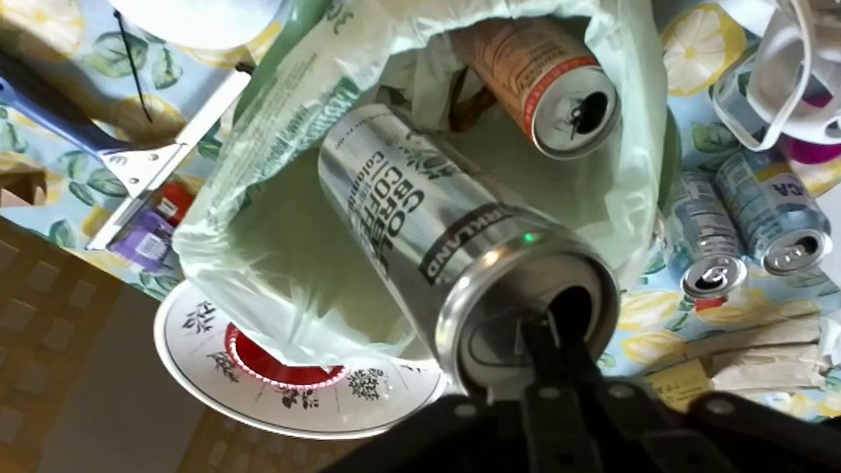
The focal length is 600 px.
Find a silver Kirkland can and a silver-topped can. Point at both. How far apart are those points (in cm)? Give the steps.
Silver Kirkland can: pixel (480, 263), depth ~ 16.6 cm
Silver-topped can: pixel (703, 245), depth ~ 50.6 cm
Difference across the image ~ 20.8 cm
Depth difference = 50.6 - 16.6 = 34.0 cm
Straight-line distance = sqrt(difference across the image**2 + depth difference**2) = sqrt(20.8**2 + 34.0**2) = 39.9 cm
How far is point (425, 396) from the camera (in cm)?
77.8
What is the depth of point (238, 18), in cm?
45.8
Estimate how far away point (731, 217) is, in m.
0.543
